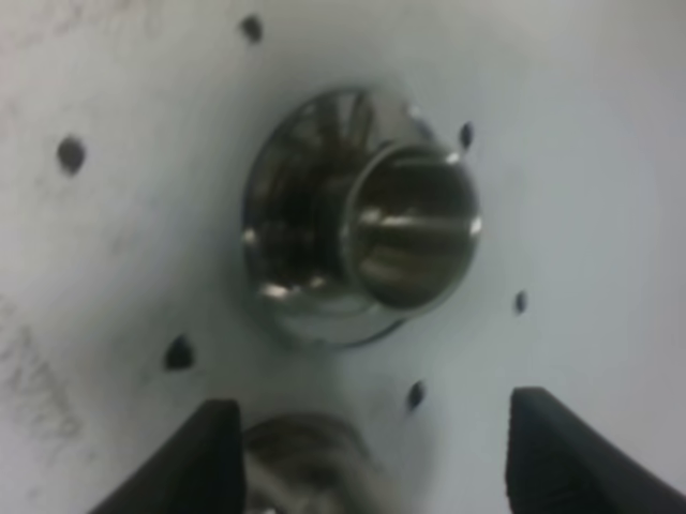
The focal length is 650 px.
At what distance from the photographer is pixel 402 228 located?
23.6cm

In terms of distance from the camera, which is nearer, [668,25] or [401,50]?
[401,50]

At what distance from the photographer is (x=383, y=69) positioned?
239 millimetres

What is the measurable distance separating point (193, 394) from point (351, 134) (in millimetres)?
104

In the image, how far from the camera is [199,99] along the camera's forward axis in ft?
0.656

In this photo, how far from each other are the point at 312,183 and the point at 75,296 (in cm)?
8.4

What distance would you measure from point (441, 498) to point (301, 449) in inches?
3.50

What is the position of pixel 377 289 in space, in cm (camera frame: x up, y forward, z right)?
(-1.0, 22.0, 1.1)

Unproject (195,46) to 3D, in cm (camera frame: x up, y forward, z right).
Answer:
(6.4, 19.7, -4.5)

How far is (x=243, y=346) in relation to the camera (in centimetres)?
22.1

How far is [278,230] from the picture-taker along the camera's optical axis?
8.72 inches

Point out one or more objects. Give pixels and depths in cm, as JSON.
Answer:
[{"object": "teapot", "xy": [306, 456], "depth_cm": 23.2}]

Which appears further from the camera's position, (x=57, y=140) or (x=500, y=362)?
(x=500, y=362)

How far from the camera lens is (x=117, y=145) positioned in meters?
0.188

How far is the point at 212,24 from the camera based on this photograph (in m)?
0.199

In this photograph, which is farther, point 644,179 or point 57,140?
point 644,179

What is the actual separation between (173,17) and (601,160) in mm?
220

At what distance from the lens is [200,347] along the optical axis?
0.696 feet
